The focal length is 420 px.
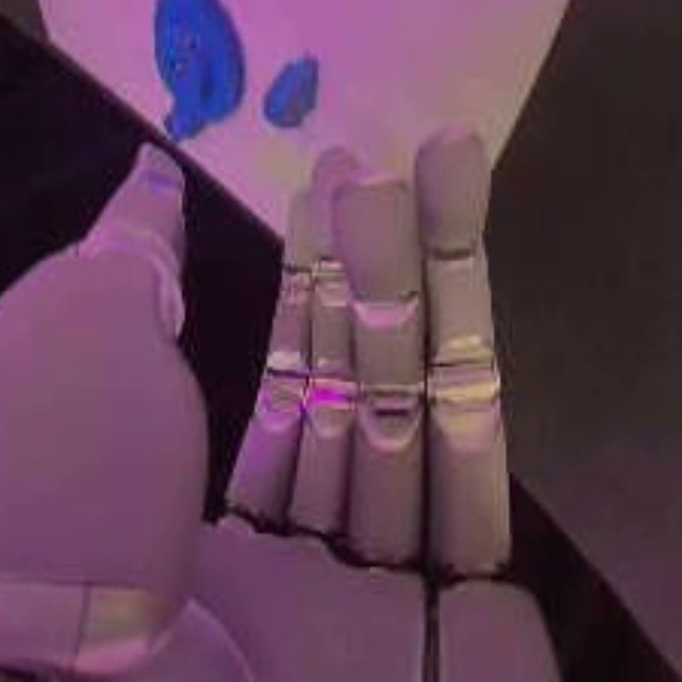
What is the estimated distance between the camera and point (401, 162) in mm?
163

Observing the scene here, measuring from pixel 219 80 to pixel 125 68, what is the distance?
0.123 metres

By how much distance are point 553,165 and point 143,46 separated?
0.233 metres

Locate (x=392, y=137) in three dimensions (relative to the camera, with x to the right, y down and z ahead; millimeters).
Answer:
(23, -63, 158)

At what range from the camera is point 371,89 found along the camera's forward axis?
149 mm

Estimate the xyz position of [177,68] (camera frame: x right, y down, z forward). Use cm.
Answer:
(-7.7, -11.1, 17.7)

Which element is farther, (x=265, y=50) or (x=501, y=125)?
(x=265, y=50)

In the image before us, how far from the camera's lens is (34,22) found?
27.7cm

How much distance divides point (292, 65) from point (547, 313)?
130 millimetres

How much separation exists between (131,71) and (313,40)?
168 millimetres

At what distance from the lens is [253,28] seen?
0.159 meters

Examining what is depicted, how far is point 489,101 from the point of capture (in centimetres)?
12.5

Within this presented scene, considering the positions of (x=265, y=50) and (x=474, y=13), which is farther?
(x=265, y=50)

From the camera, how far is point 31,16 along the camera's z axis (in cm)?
27.2

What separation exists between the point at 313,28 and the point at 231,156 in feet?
0.332

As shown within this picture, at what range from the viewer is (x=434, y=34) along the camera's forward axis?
0.122 m

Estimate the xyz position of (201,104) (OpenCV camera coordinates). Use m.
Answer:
(-0.070, -0.101, 0.194)

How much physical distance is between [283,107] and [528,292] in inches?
4.49

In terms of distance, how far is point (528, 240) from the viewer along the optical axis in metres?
0.149

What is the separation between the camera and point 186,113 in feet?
0.657
